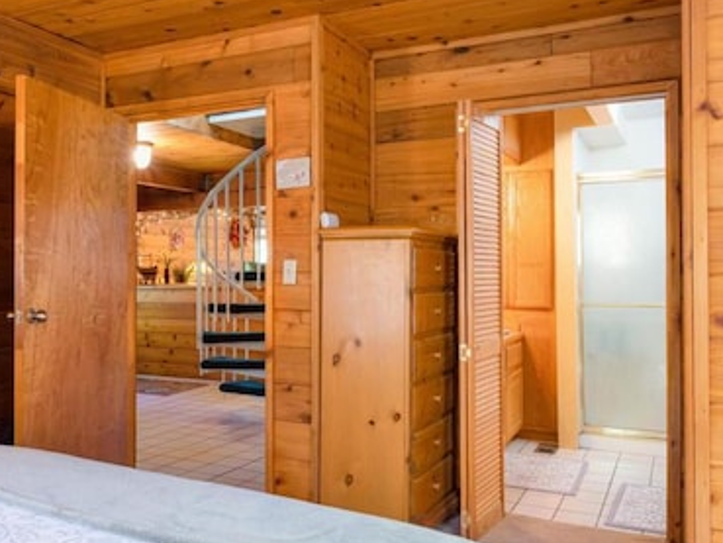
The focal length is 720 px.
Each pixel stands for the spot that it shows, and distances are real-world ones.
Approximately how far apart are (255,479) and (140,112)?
208 cm

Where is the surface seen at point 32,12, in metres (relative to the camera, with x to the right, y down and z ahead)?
(-1.47, -1.16, 3.06)

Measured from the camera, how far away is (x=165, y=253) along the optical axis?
9083mm

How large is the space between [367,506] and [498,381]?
0.88 meters

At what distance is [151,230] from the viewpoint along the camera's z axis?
30.0 feet

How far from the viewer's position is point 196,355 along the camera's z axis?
7454 millimetres

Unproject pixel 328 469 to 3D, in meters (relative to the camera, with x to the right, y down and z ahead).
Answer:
(-0.15, 0.87, 3.17)

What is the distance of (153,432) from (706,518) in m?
3.94

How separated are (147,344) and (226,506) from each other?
22.3 ft

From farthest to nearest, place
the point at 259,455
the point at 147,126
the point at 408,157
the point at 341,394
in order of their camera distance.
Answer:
the point at 147,126 → the point at 259,455 → the point at 408,157 → the point at 341,394

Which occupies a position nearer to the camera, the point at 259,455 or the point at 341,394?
the point at 341,394

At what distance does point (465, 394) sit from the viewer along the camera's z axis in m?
3.14

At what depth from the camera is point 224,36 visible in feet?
11.2

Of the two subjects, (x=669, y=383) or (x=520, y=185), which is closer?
(x=669, y=383)

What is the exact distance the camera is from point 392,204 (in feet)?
12.3

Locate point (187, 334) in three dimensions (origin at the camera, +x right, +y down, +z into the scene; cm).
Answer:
(-186, 67, 748)

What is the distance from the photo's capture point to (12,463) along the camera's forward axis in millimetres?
1473

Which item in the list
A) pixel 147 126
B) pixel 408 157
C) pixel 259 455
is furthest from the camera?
pixel 147 126

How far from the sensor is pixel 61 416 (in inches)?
118

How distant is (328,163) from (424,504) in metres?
1.57

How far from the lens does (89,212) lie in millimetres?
3222

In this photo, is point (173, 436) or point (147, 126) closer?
point (173, 436)

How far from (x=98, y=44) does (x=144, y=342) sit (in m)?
4.76
